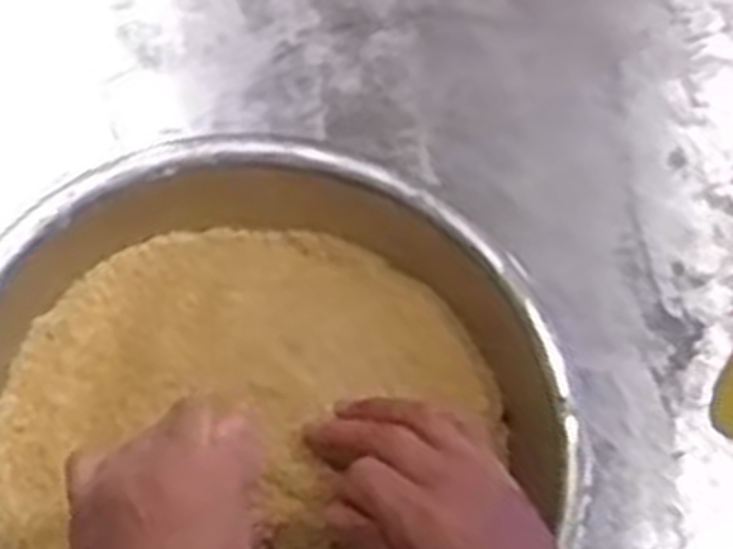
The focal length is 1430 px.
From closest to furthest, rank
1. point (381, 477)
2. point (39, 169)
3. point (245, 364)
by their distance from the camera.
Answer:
point (381, 477)
point (245, 364)
point (39, 169)

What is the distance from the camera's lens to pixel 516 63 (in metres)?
0.922

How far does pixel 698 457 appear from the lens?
0.828 m

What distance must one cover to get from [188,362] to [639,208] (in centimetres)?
30.1

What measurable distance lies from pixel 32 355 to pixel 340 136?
24.2 cm

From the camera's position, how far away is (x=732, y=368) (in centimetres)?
84.7

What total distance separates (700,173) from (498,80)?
0.440 feet

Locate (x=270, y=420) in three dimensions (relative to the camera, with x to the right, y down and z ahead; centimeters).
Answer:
(-4.9, 7.4, 72.1)

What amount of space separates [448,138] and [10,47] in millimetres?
285

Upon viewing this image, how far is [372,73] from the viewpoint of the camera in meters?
0.915

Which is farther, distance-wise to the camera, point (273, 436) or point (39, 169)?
point (39, 169)

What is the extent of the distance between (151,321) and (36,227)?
8.4 centimetres

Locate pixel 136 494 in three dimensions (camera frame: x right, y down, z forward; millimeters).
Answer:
(-95, 91, 580)

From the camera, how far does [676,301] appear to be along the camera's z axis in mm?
863

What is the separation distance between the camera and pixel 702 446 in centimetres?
82.9

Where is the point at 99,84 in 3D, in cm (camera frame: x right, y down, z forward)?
(-17.0, -12.2, 90.2)

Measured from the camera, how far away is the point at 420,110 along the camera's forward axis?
35.74 inches

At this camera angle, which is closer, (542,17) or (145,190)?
(145,190)

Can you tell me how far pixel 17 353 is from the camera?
2.529 feet

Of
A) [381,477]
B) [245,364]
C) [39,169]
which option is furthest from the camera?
[39,169]

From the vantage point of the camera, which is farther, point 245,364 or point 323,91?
point 323,91

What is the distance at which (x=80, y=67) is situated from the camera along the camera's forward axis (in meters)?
0.906
